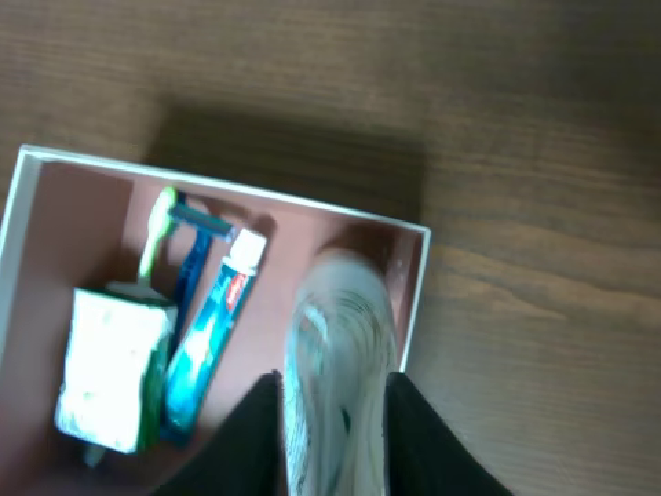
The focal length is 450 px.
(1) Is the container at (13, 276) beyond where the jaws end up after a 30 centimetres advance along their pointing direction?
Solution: No
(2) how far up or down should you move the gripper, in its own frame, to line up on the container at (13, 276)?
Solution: 2.7 centimetres down
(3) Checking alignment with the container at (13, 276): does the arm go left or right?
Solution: Left
